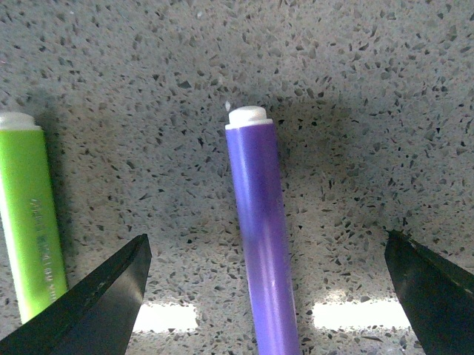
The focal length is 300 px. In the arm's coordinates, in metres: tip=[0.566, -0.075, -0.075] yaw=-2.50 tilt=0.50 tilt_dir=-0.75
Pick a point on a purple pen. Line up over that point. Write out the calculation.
Purple pen: at (263, 237)
Spot straight below the gripper: (262, 243)
Offset right in the image ≈ 0.000 m
Offset up in the image ≈ 0.004 m
Image right, in the arm's axes = (cos(yaw), sin(yaw)) = (cos(-2.50), sin(-2.50)) = (-0.801, -0.598)
Image up, in the arm's axes = (-sin(yaw), cos(yaw)) = (0.598, -0.801)
Move = offset right × image right + offset up × image up = 0.000 × (-0.801, -0.598) + 0.004 × (0.598, -0.801) = (0.002, -0.003) m
New position = tip + move = (0.566, -0.075) + (0.002, -0.003) = (0.568, -0.078) m
Length of the move = √(0.002² + (-0.003)²) = 0.004 m
Lined up before the move (within 0.02 m)? 0.004 < 0.02, so yes
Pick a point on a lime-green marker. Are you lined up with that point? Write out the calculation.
Lime-green marker: at (32, 214)
Spot straight below the gripper: (262, 243)
Offset right in the image ≈ -0.080 m
Offset up in the image ≈ 0.008 m
Image right, in the arm's axes = (cos(yaw), sin(yaw)) = (cos(-2.50), sin(-2.50)) = (-0.801, -0.598)
Image up, in the arm's axes = (-sin(yaw), cos(yaw)) = (0.598, -0.801)
Move = offset right × image right + offset up × image up = -0.080 × (-0.801, -0.598) + 0.008 × (0.598, -0.801) = (0.069, 0.041) m
New position = tip + move = (0.566, -0.075) + (0.069, 0.041) = (0.635, -0.034) m
Length of the move = √(0.069² + 0.041²) = 0.080 m
Lined up (within 0.02 m)? 0.080 ≥ 0.02, so no
